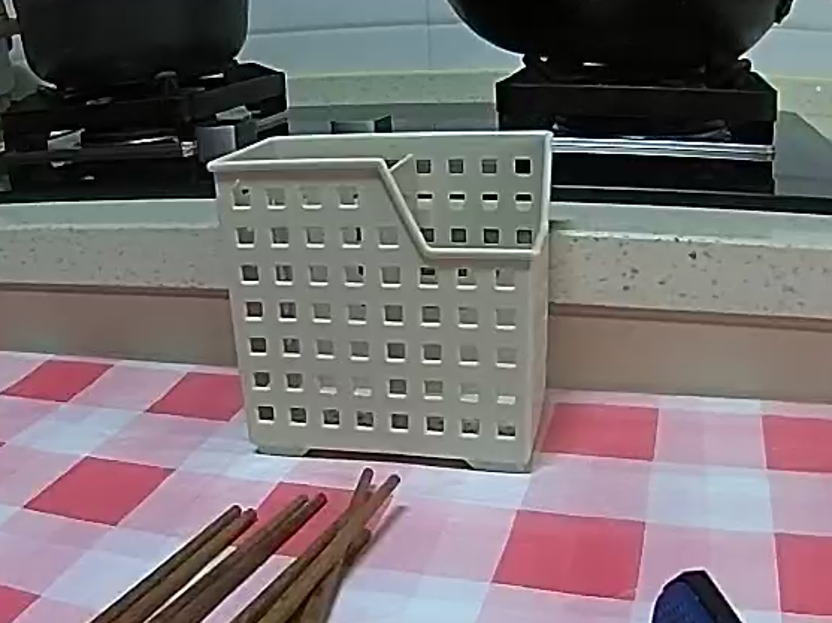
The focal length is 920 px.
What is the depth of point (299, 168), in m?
0.398
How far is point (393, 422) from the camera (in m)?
0.435
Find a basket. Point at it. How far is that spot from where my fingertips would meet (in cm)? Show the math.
Where the fingertips would meet: pixel (332, 601), depth ≈ 12.9 cm
Basket: pixel (387, 317), depth ≈ 41.5 cm
Forward = object depth - fingertip depth = 41.5 - 12.9 = 28.6 cm
Right of the fingertips ≈ 2.7 cm
Down from the fingertips ≈ -5.0 cm
Distance = sqrt(forward^2 + right^2 + down^2) = sqrt(28.6^2 + 2.7^2 + (-5.0)^2) = 29.2 cm
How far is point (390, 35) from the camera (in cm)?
104.6
